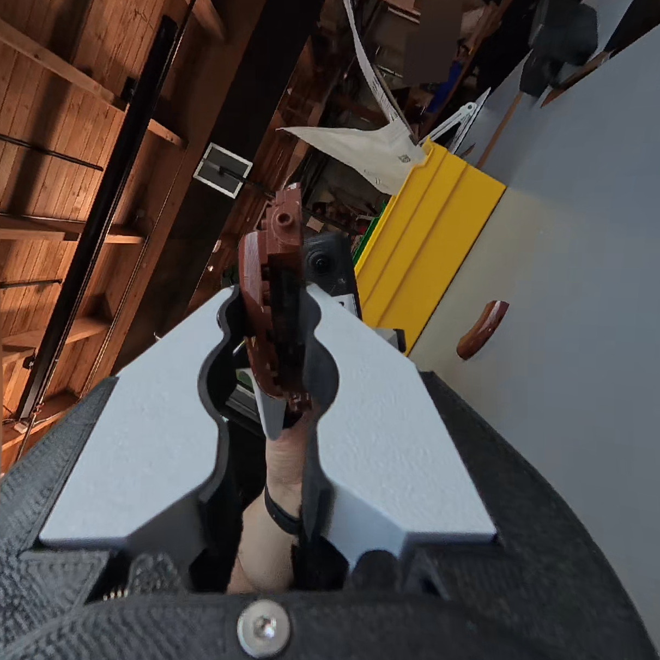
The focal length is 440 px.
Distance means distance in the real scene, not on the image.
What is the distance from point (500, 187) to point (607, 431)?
384 millimetres

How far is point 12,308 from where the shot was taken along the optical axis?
151.68 inches

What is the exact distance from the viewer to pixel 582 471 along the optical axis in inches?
7.47

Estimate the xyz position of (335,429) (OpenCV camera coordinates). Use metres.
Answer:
(0.000, 0.018, 0.082)

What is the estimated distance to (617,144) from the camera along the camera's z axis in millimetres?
310

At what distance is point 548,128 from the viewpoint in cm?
48.0

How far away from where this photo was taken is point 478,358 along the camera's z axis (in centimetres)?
34.6

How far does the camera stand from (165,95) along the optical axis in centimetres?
461.1

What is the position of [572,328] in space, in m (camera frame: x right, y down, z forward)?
(0.123, -0.001, 0.248)

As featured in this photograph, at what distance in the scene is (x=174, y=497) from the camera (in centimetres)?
6.6

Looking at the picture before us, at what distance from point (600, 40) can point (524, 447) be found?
43.9 cm

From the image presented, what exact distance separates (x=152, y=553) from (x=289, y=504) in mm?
285

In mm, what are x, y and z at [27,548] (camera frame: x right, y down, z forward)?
(-43, 31, 58)

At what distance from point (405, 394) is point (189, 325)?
5.4 cm

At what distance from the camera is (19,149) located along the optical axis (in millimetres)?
3068

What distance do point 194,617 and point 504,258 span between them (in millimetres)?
399

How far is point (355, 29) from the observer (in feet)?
3.542
